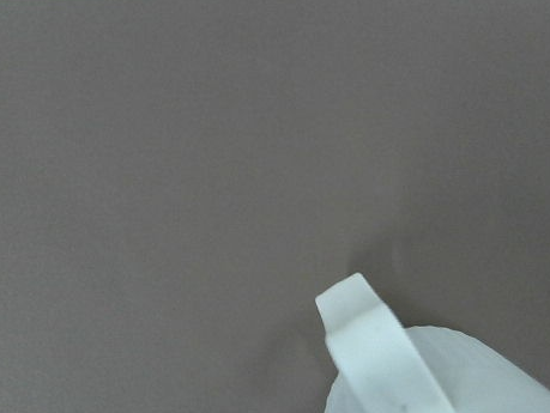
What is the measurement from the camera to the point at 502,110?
0.211 metres

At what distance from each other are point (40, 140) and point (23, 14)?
4.8 cm

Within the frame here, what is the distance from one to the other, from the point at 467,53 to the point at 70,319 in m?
0.183

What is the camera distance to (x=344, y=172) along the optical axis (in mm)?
213

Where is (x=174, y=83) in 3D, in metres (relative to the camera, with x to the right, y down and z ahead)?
(-0.038, -0.047, 0.213)

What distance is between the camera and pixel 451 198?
212mm

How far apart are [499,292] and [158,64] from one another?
15.6cm

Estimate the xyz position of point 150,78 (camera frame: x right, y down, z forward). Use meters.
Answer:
(-0.047, -0.049, 0.214)

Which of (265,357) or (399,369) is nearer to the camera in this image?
(399,369)

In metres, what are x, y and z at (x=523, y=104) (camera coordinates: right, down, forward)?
(0.093, -0.038, 0.210)

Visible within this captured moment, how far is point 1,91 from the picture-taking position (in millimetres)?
215

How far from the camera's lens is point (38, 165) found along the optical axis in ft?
0.707

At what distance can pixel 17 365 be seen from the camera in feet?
0.715

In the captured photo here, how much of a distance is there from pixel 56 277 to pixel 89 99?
0.228ft

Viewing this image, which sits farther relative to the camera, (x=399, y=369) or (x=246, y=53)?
(x=246, y=53)

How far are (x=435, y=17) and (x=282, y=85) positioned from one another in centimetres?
6.2

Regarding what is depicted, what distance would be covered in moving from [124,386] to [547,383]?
165 millimetres

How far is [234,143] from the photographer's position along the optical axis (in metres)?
0.214

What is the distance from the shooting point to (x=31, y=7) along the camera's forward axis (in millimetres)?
214

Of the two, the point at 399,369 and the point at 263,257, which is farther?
the point at 263,257

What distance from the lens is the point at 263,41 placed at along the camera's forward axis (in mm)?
212
